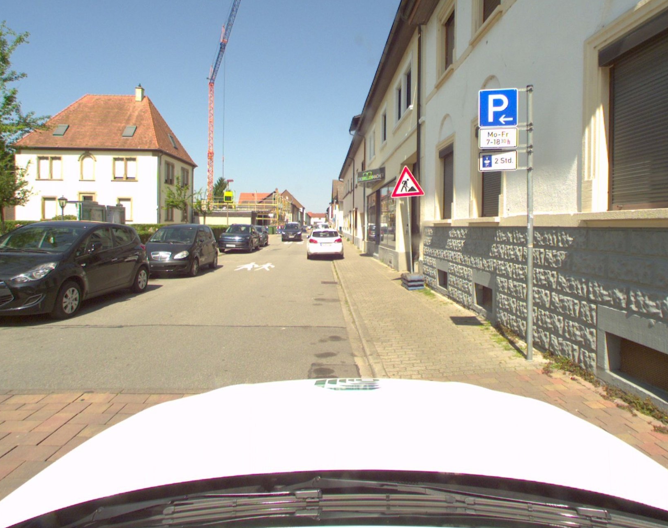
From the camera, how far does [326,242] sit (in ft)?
61.7

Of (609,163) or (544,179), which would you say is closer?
(609,163)

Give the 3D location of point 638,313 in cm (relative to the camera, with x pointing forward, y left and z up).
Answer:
(324, -248, -39)

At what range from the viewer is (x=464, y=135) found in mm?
7075

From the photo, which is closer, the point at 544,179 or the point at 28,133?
the point at 544,179

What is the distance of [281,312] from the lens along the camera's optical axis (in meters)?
7.32

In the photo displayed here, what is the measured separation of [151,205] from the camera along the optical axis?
34.3m

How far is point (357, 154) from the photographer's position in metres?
29.1

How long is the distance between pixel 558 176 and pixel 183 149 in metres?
43.4

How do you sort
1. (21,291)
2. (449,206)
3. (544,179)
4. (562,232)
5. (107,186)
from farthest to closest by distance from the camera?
(107,186) > (449,206) > (21,291) > (544,179) > (562,232)

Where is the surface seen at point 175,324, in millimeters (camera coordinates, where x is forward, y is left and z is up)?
(6334, 2456, -905)

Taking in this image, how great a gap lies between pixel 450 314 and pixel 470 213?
1.79 metres

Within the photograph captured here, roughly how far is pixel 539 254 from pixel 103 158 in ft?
123

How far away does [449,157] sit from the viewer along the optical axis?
27.5ft

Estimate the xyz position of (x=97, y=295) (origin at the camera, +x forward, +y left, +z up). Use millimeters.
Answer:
(7514, 4362, -546)

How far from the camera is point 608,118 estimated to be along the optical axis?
3.68m

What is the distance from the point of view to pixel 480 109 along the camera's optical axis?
4.11m

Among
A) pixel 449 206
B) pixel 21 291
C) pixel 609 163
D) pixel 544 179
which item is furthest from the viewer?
pixel 449 206

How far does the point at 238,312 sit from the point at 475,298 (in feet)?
13.7

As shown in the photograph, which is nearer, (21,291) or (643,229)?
(643,229)

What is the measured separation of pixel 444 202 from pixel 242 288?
17.4ft

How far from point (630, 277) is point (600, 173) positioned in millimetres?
1131

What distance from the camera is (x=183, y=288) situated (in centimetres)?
1021
